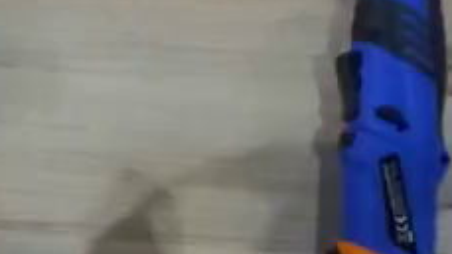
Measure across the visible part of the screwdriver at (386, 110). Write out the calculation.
True span ≈ 4.8 cm
Edges: (341, 111), (442, 109)
Span in the image = √((442 − 341)² + (111 − 109)²) = 101 px
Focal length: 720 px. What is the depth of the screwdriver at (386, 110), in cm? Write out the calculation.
Depth = focal length × true span ÷ span in the image = 720 × 4.8 ÷ 101 = 34.2 cm
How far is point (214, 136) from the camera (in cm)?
39.7
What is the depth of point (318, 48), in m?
0.393
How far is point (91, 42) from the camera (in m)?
0.400
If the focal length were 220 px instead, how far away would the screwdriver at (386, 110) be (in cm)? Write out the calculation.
Depth = focal length × true span ÷ span in the image = 220 × 4.8 ÷ 101 = 10.5 cm
